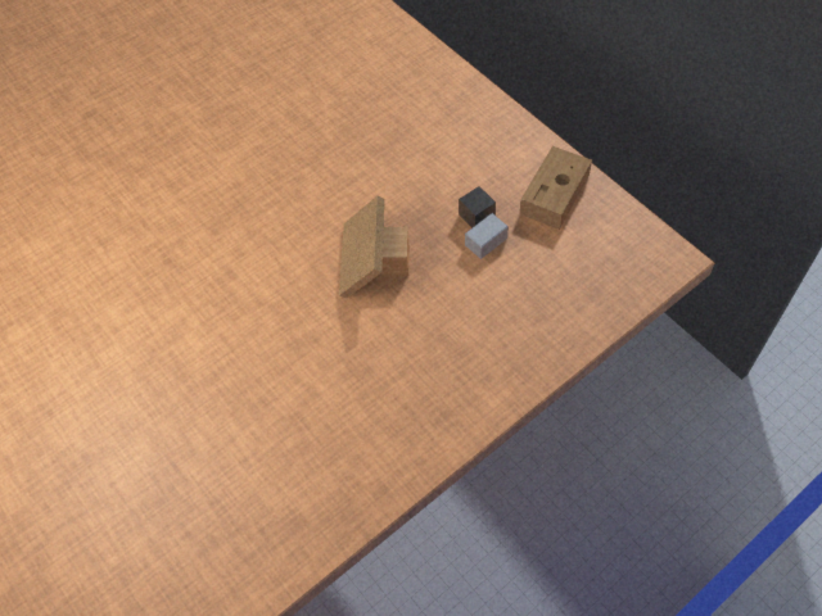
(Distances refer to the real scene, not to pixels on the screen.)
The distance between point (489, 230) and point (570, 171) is 14.0 cm.
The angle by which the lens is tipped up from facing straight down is 32 deg.
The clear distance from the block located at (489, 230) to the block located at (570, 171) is 3.9 cm.
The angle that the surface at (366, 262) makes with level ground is 50 deg.
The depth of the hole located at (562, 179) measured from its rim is 1.1 cm.
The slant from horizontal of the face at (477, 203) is 1 deg.
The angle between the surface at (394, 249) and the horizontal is 0 deg.
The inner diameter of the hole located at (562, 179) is 1.9 cm.
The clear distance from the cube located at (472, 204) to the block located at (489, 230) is 0.6 cm.
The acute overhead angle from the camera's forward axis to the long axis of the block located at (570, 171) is 33 deg.
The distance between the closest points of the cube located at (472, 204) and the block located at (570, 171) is 3.2 cm.
